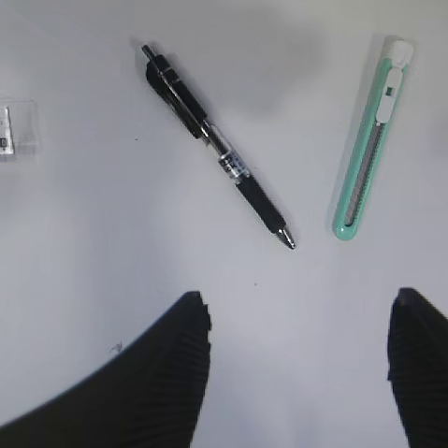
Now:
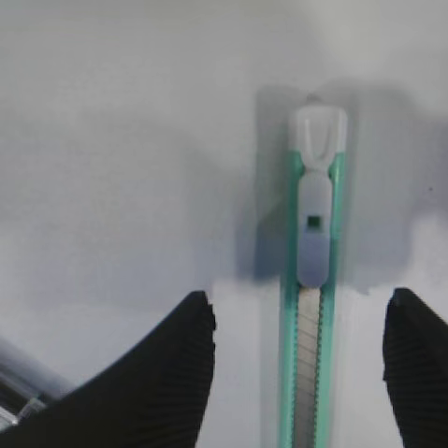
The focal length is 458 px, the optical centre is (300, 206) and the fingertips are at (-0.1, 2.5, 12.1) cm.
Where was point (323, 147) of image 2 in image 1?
[403, 56]
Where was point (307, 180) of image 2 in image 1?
[391, 71]
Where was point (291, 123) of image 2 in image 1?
[389, 46]
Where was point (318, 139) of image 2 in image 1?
[400, 55]
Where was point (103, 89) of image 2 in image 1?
out of view
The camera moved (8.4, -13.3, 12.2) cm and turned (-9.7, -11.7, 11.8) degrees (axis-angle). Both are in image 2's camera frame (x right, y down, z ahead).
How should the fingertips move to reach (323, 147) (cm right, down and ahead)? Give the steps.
Match in image 1: (403, 56)
Lens distortion: small
Corrected for the turn = (403, 56) rotated by (9.7, 11.7, -11.8) degrees = (472, -81)
Shift in y = -81 - 147 = -228 px
Pixels from centre = -81 - 206 = -287 px
Depth = (focal length × move down - pixels from centre × move ahead) / shift = (458 × (-13.3) - (-287) × 12.2) / (-228) = (-6091.4 - (-3501.4)) / (-228) = -2590 / (-228) = 11.4 cm
Right of the camera = (x - centre x) × depth / focal length = (323 - 300) × 11.4 / 458 = 0.6 cm
Down from the camera = (y - centre y) × depth / focal length = (147 - 206) × 11.4 / 458 = -1.5 cm
Offset = (right, down, depth) - fingertips = (0.6, -1.5, 11.4) - (-0.1, 2.5, 12.1) = (0.7, -4.0, -0.7) cm
Between the fingers? no
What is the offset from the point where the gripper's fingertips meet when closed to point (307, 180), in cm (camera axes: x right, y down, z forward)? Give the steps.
Match in image 1: (391, 71)
Lens distortion: small
Corrected for the turn = (391, 71) rotated by (9.7, 11.7, -11.8) degrees = (461, -59)
Shift in y = -59 - 180 = -239 px
Pixels from centre = -59 - 206 = -265 px
Depth = (focal length × move down - pixels from centre × move ahead) / shift = (458 × (-13.3) - (-265) × 12.2) / (-239) = (-6091.4 - (-3233)) / (-239) = -2858.4 / (-239) = 12.0 cm
Right of the camera = (x - centre x) × depth / focal length = (307 - 300) × 12.0 / 458 = 0.2 cm
Down from the camera = (y - centre y) × depth / focal length = (180 - 206) × 12.0 / 458 = -0.7 cm
Offset = (right, down, depth) - fingertips = (0.2, -0.7, 12.0) - (-0.1, 2.5, 12.1) = (0.3, -3.2, -0.1) cm
Between the fingers? no
